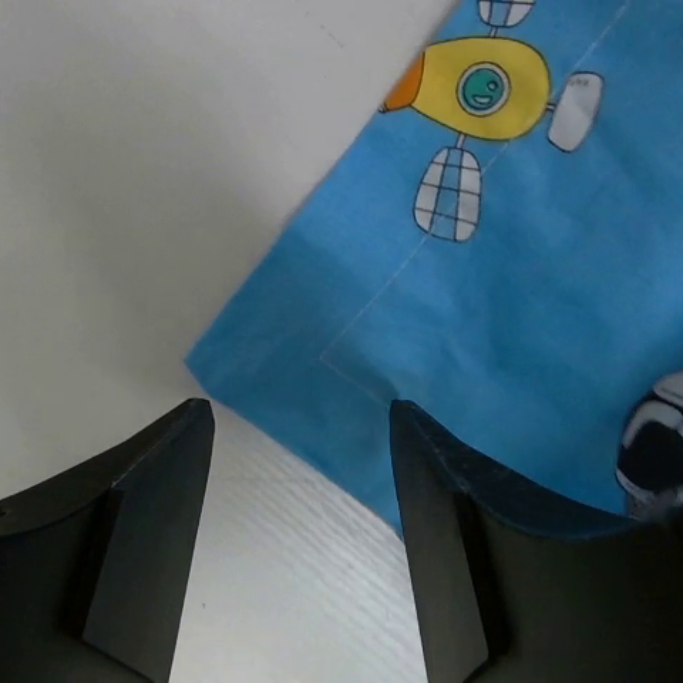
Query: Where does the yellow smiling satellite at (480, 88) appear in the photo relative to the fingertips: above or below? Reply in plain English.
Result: In the photo, the yellow smiling satellite at (480, 88) is above the fingertips.
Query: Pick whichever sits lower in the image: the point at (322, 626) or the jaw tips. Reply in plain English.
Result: The point at (322, 626) is lower in the image.
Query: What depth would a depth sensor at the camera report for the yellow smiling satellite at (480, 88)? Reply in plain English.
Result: Close to 12.6 centimeters.
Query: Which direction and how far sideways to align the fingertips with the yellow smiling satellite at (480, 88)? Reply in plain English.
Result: It comes to 4.3 centimeters right.
